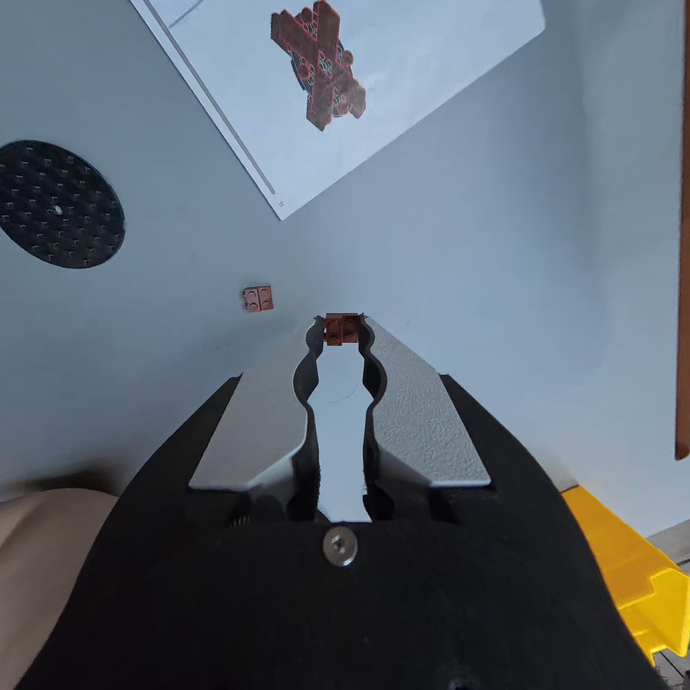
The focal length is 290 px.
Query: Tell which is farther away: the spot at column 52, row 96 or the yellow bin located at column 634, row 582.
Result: the yellow bin located at column 634, row 582
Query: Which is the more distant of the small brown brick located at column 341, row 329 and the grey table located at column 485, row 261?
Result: the grey table
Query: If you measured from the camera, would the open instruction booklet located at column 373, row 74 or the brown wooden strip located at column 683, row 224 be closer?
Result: the open instruction booklet
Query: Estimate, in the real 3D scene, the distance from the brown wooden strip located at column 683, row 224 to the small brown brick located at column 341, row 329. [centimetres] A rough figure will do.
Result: 28 cm
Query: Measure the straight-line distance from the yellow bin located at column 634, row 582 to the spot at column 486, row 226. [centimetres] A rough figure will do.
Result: 34 cm
